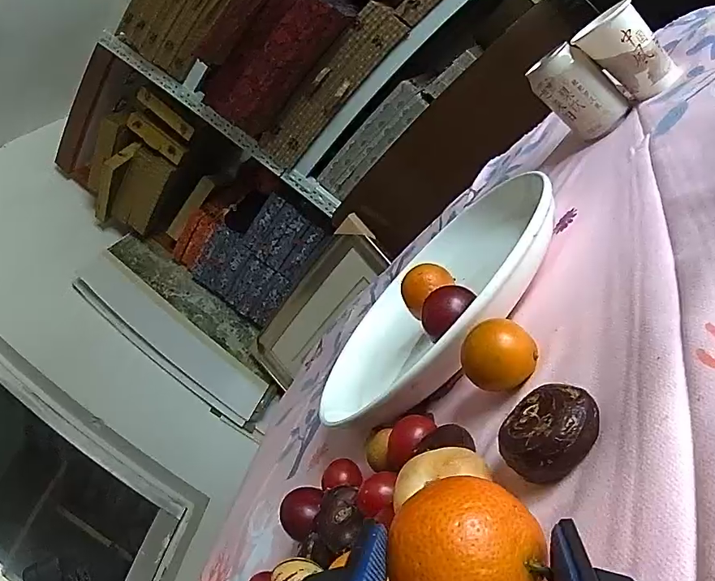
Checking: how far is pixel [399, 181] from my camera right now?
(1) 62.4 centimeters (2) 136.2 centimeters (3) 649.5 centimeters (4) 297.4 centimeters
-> (2)
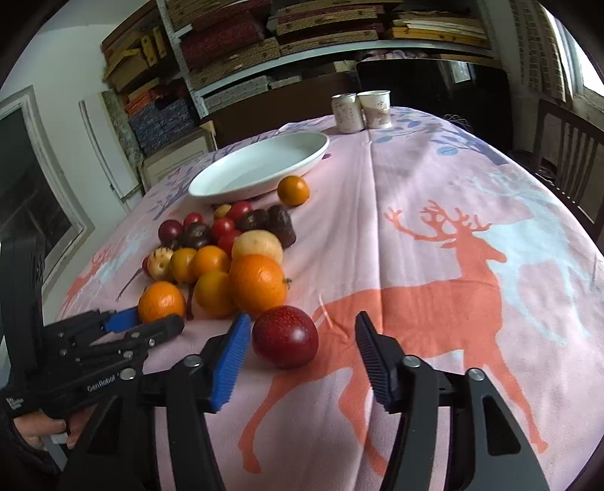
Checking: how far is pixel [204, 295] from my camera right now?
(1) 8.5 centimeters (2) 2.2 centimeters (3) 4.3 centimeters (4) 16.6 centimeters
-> (4)
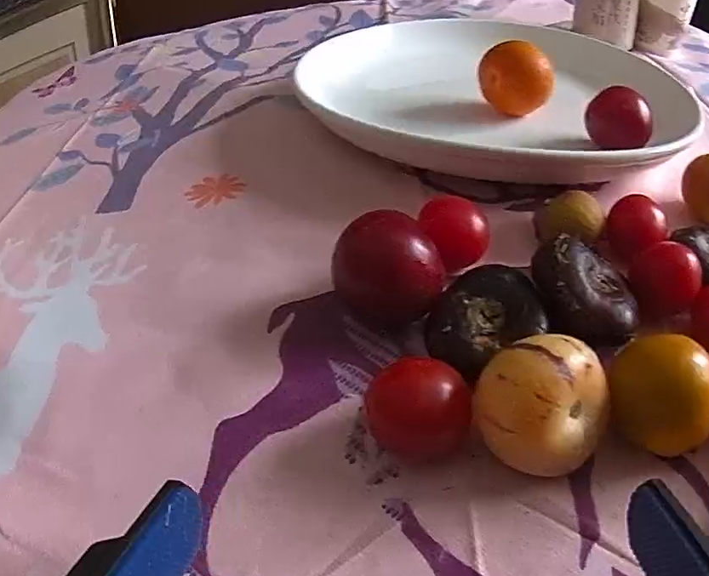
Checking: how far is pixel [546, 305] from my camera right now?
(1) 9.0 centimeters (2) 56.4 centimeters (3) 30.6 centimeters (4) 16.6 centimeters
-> (4)
